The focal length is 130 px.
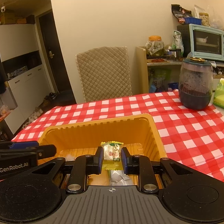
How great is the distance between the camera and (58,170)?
0.071 meters

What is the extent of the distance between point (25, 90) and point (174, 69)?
95.03 inches

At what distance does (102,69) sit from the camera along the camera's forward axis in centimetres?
101.2

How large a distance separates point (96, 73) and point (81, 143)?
32.32 inches

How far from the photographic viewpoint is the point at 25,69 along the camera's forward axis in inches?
83.63

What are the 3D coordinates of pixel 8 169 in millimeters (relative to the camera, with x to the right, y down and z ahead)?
(-91, 48, 76)

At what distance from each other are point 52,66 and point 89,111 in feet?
9.469

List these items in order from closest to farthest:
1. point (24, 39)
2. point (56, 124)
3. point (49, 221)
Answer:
point (49, 221) → point (56, 124) → point (24, 39)

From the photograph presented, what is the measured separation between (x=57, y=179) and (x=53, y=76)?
129.09 inches

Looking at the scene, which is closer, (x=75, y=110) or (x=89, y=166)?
(x=89, y=166)

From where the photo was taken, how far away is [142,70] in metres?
0.989

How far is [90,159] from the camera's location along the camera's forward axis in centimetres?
9.5

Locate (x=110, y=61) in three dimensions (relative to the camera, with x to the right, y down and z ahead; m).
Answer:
(-0.009, -0.406, 0.989)

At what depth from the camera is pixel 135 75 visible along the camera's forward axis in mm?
1232

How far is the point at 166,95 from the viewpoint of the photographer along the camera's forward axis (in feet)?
1.590

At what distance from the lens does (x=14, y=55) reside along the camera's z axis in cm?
167.6

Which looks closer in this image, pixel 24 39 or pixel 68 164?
pixel 68 164
